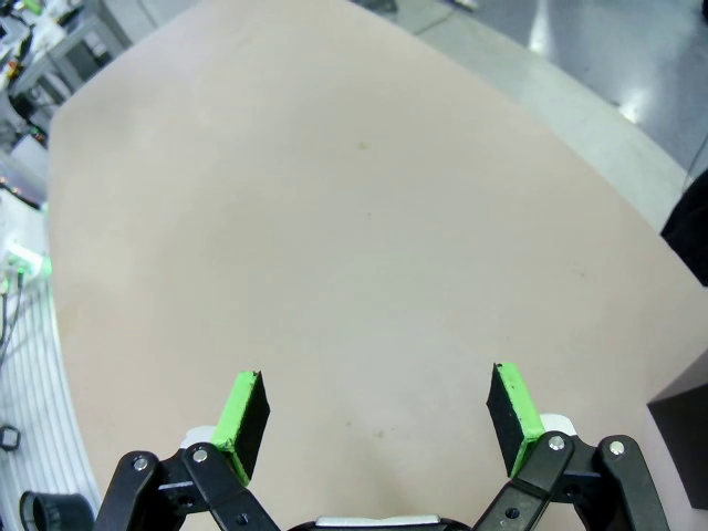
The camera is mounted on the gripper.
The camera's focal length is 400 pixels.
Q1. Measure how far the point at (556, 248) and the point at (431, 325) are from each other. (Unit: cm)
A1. About 13.1 cm apart.

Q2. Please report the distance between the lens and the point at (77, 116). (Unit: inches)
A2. Roughly 24.6 in.

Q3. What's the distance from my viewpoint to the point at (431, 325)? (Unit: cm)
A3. Estimated at 32.1 cm.

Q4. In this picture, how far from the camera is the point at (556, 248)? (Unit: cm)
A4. It's roughly 32.2 cm from the lens.

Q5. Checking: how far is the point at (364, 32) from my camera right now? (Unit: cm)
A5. I'd estimate 50.4 cm.

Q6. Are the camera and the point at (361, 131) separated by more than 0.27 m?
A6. Yes.

